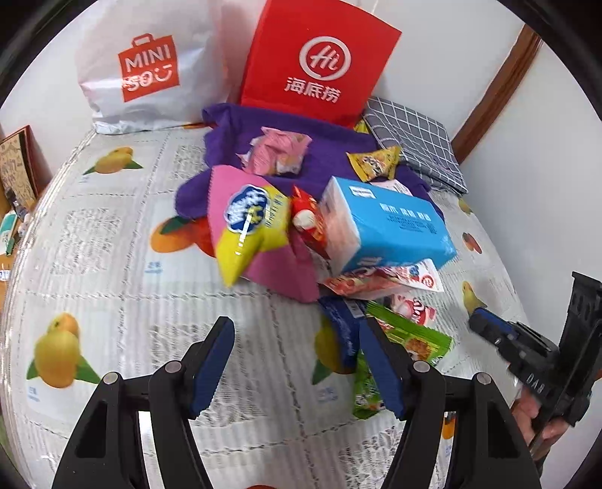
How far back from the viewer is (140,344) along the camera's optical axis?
5.17 inches

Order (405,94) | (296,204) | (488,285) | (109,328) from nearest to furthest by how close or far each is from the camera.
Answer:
(109,328), (296,204), (488,285), (405,94)

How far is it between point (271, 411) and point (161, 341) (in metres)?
0.093

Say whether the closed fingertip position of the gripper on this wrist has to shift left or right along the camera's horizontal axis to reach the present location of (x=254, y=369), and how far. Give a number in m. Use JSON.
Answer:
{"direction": "left", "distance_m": 0.029}

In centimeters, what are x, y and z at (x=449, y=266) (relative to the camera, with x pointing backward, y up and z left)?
(-29.9, -0.9, -23.4)

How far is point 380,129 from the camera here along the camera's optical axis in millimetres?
374

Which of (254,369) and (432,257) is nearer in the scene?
(254,369)

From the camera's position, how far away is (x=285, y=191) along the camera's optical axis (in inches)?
8.44

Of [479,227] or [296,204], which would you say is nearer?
[296,204]

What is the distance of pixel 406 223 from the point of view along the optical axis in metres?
0.207

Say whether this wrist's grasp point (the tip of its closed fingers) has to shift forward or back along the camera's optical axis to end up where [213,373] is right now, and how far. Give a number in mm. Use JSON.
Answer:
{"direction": "back", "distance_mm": 54}

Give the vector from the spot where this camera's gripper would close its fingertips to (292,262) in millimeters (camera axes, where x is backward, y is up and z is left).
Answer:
(-45, 33, 2)

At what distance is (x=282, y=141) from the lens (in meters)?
0.231

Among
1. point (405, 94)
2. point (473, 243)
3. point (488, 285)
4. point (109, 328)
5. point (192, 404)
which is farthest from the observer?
point (405, 94)

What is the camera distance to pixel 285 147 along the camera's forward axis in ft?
0.766

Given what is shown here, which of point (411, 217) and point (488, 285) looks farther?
point (488, 285)

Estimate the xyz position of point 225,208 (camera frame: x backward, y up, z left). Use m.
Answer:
(-0.163, 0.039, 0.053)

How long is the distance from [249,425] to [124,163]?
12.42 inches

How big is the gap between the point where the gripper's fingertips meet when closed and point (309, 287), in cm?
6.2

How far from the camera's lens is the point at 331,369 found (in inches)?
6.52

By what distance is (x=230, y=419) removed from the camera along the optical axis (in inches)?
4.87

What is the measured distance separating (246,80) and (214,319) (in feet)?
1.150

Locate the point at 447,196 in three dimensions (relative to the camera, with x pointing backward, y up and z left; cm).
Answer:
(-45.7, 15.5, -36.4)

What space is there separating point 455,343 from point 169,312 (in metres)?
0.301

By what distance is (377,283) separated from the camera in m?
0.190

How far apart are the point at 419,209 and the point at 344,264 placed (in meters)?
0.124

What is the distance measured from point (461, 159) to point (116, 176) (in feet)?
2.961
